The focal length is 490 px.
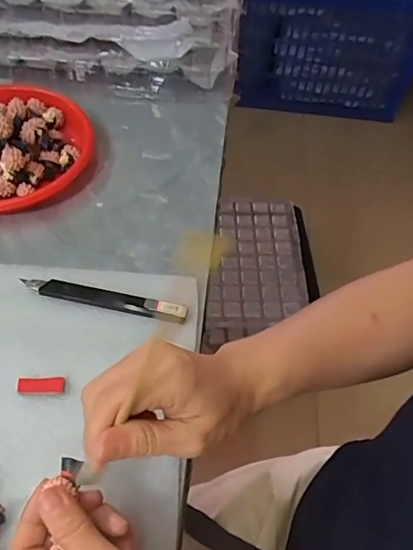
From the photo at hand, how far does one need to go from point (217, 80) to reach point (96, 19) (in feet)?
0.482

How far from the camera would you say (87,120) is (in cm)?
51.3

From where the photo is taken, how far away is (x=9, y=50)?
0.567 metres

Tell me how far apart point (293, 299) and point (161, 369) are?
995 millimetres

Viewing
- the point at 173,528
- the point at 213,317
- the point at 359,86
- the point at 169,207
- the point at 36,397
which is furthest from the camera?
the point at 359,86

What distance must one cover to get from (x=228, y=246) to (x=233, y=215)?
0.360 feet

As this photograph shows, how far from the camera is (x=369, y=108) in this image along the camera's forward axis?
1965mm

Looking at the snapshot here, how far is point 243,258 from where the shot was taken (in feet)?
4.214

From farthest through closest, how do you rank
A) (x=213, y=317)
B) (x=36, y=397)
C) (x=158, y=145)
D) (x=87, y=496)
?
(x=213, y=317) → (x=158, y=145) → (x=36, y=397) → (x=87, y=496)

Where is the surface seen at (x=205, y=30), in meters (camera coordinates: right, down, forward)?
(-0.002, -0.254, 0.518)

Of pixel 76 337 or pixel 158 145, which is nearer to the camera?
pixel 76 337

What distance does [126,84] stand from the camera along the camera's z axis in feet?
1.885

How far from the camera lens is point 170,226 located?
0.461m

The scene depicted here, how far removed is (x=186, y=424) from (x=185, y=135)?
367mm

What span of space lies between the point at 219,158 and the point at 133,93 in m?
0.145

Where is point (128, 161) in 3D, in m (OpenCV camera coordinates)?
(-0.081, -0.119, 0.511)

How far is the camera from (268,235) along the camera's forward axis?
132.9 cm

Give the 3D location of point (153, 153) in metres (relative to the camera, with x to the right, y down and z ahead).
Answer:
(-0.056, -0.129, 0.522)

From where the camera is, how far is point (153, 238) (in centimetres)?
45.0

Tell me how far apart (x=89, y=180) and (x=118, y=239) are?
2.97 inches

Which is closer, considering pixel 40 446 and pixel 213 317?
pixel 40 446

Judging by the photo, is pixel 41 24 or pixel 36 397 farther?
pixel 41 24

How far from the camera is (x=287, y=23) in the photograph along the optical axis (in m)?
1.713
